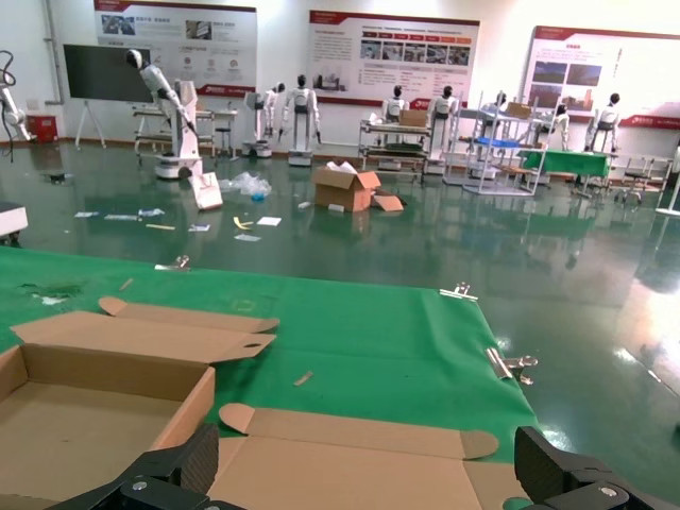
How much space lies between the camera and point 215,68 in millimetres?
4710

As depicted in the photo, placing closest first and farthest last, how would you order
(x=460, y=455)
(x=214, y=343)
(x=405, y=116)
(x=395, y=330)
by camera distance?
(x=460, y=455) < (x=214, y=343) < (x=395, y=330) < (x=405, y=116)

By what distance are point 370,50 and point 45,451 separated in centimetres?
491.3

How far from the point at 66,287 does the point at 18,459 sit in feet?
1.723

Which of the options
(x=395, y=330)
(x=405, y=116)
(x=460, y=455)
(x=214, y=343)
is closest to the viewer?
(x=460, y=455)

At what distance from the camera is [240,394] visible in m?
0.532

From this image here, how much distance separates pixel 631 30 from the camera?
4.331 meters

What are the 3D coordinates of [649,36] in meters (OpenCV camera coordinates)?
(3.220, -2.317, 4.314)

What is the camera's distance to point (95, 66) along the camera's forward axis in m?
4.415

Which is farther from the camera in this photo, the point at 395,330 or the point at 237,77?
the point at 237,77

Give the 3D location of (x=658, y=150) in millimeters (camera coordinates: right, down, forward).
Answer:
(3481, -1184, 4533)

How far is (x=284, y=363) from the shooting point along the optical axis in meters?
0.604

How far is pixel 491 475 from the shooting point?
0.403 m

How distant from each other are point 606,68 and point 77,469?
5544 mm

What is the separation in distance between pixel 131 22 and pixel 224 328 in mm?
5283

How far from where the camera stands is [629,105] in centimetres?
448.9

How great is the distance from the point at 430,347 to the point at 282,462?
0.999 feet

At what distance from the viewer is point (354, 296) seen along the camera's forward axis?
82.3cm

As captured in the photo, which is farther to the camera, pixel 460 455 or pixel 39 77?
pixel 39 77

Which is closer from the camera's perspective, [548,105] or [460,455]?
[460,455]

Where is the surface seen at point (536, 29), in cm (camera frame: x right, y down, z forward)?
(206.1, -243.2, 438.0)

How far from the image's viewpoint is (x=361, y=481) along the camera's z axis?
0.402m

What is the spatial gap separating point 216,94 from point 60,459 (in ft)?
16.311
